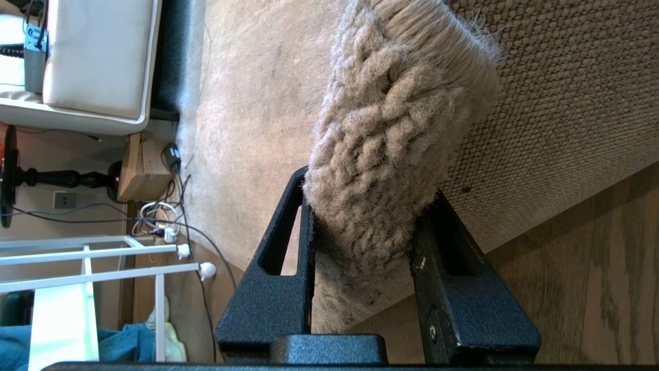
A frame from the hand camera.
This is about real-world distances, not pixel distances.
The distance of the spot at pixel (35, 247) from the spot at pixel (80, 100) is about sixty-two centimetres.
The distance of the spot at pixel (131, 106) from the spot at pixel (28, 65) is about thirty-one centimetres.
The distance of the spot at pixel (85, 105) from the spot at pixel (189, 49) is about forty-three centimetres.
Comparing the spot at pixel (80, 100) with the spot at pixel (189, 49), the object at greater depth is the spot at pixel (189, 49).
